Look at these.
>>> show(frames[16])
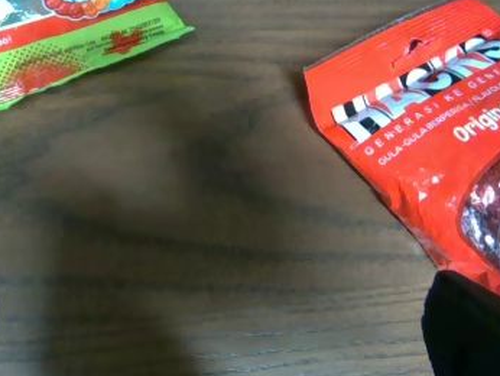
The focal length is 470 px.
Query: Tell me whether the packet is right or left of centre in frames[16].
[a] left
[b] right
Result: [b]
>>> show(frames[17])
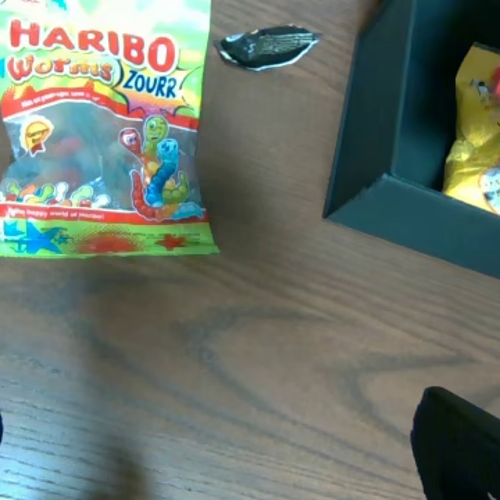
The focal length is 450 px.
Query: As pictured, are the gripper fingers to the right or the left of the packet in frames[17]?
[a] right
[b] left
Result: [a]
